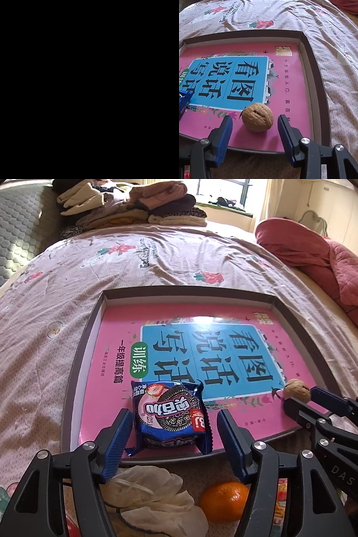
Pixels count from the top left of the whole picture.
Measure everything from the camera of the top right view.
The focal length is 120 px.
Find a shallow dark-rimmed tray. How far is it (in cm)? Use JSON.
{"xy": [315, 71], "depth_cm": 15.6}
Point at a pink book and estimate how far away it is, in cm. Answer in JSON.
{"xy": [288, 71], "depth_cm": 18.7}
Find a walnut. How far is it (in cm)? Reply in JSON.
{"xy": [257, 119], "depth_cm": 11.6}
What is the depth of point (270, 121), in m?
0.119
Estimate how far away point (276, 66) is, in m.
0.199
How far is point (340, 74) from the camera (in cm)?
17.7
